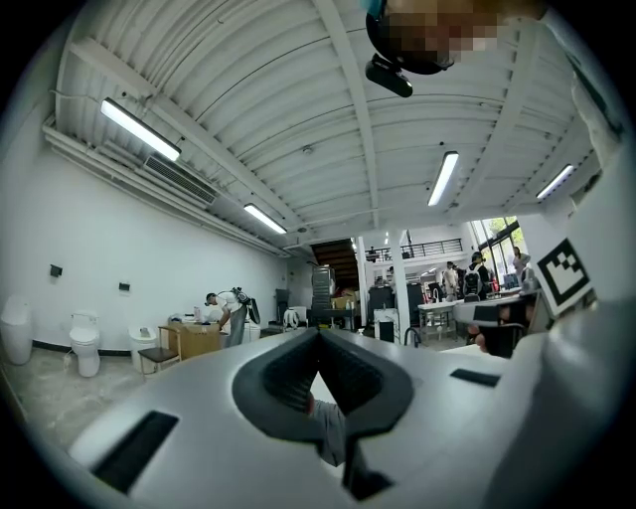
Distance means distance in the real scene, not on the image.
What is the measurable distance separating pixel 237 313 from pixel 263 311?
2.157m

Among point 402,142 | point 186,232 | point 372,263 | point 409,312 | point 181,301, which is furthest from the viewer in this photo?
point 372,263

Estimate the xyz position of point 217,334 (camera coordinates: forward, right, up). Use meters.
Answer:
(2.006, -1.634, -1.317)

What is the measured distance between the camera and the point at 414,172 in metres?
2.096

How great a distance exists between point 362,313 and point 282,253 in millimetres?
3123

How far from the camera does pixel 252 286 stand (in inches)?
161.10

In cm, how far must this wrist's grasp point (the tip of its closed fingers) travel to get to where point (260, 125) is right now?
213.8

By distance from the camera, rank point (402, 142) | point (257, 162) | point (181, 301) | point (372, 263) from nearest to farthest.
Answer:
point (402, 142)
point (257, 162)
point (181, 301)
point (372, 263)

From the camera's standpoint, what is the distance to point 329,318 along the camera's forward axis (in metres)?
3.758

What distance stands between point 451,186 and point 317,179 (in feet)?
8.881

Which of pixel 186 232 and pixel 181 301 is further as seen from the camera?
pixel 186 232

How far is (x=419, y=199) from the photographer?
2.786 m

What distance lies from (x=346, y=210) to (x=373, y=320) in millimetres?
2803

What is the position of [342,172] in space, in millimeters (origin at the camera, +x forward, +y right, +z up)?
(2213, 396, 1304)

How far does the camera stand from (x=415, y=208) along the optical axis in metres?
3.144

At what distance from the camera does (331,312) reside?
321.6cm

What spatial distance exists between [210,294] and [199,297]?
0.315 metres

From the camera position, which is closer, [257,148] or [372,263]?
[257,148]

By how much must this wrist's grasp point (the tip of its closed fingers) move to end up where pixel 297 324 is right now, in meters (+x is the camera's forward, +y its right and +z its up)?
(3.244, -0.480, -1.629)

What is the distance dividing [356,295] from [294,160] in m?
3.517

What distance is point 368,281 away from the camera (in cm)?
490.8

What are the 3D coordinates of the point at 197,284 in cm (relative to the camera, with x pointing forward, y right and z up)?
(256.3, -246.1, -63.5)

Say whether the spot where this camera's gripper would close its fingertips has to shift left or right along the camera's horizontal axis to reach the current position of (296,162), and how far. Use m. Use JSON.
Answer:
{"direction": "left", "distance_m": 0.314}

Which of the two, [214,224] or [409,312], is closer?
[214,224]

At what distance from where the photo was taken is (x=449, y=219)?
10.309ft

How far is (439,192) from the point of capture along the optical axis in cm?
201.2

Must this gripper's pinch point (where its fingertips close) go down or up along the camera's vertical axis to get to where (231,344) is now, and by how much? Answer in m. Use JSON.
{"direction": "down", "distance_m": 1.477}
